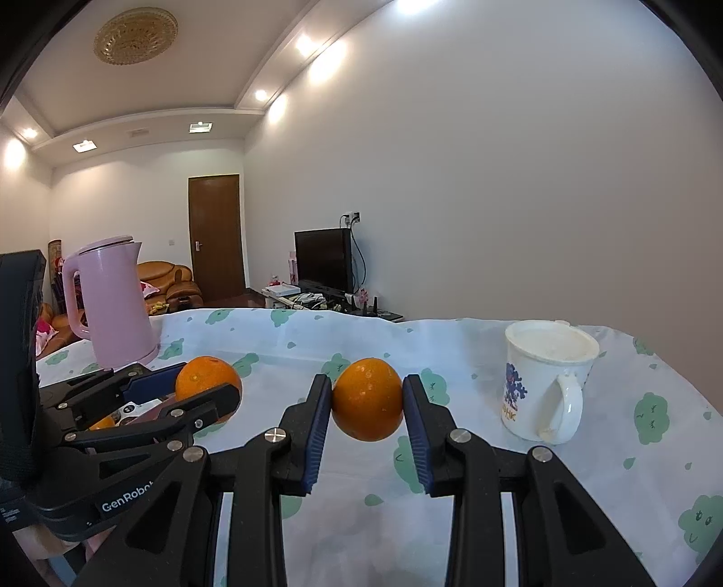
How much distance separates the camera from the spot at pixel <255, 292>? Round it.
About 14 feet

How far off is the spot at pixel <325, 264> from whoever took this picture? Round it.
About 7 feet

For this photo, is the spot at pixel <313, 276> or the spot at pixel <348, 446> closer to the camera?
The spot at pixel <348, 446>

how far away is the spot at pixel <443, 208> from the camera in this shot
Round it.
About 4 feet

depth from camera for the spot at pixel <267, 166>
Round it.
About 10 feet

The spot at pixel <255, 292> from the spot at pixel <267, 166>, distance? Round it.
About 6 feet

Estimate how far the spot at pixel <313, 276> lies from the spot at pixel <348, 446> in the physical scene. Round it.
About 7 feet

Tell me the distance between the spot at pixel <484, 463> and the spot at pixel <325, 264>. Round it.
About 7 feet

